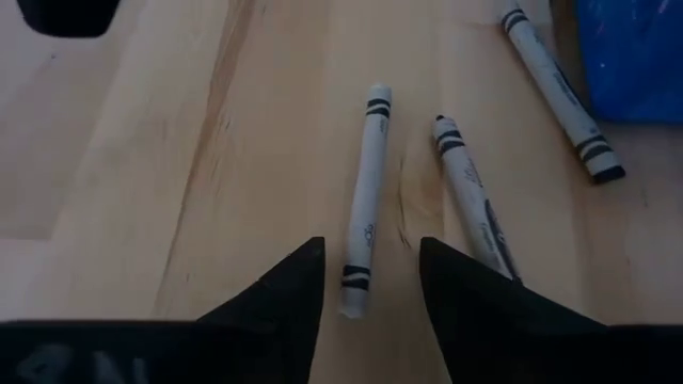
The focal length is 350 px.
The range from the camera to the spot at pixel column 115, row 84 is 14.7 cm.
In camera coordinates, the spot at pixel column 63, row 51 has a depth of 15.7 cm.
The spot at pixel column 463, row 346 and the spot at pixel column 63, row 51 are 20.2 cm apart.
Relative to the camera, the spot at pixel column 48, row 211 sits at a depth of 12.8 cm.
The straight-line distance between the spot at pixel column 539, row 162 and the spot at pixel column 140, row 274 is 14.1 cm.
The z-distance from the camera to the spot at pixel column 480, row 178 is 11.7 cm.
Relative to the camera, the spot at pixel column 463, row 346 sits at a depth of 7.8 cm.
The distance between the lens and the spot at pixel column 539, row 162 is 11.8 cm.
